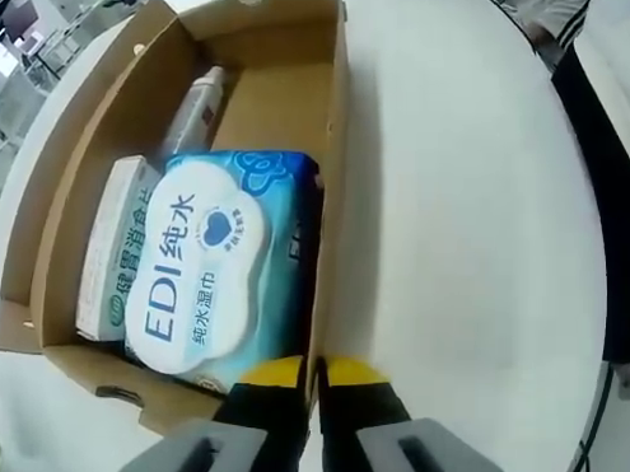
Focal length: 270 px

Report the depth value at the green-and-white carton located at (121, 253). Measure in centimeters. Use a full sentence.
The green-and-white carton located at (121, 253) sits 12.9 cm from the camera.
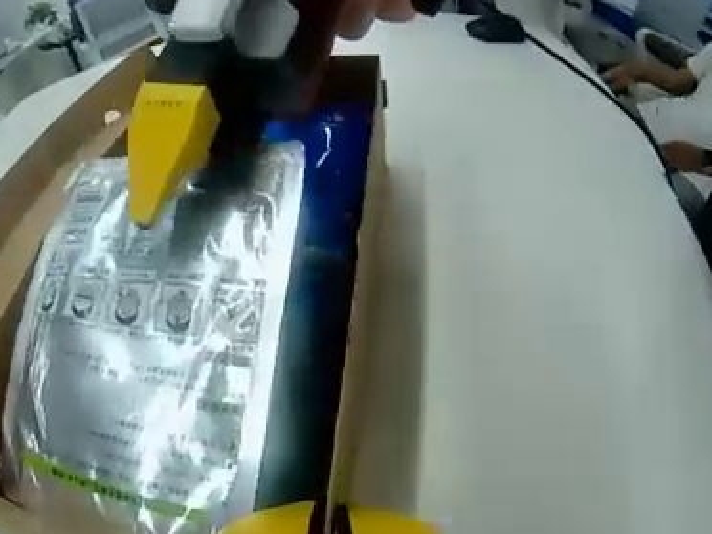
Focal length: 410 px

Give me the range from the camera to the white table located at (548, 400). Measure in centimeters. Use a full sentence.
From the viewpoint of this photo, the white table located at (548, 400) is 18.3 cm away.
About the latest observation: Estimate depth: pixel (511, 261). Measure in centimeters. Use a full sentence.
The distance from the camera to pixel (511, 261) is 24.1 cm.
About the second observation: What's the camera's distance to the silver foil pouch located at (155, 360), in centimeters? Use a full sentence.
From the look of it, the silver foil pouch located at (155, 360) is 12.8 cm from the camera.
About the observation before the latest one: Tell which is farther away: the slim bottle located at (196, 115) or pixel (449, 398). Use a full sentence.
Of the slim bottle located at (196, 115) and pixel (449, 398), the more distant from the viewpoint is the slim bottle located at (196, 115).
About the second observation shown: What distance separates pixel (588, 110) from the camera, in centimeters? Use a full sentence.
The range from the camera to pixel (588, 110) is 37.7 cm.
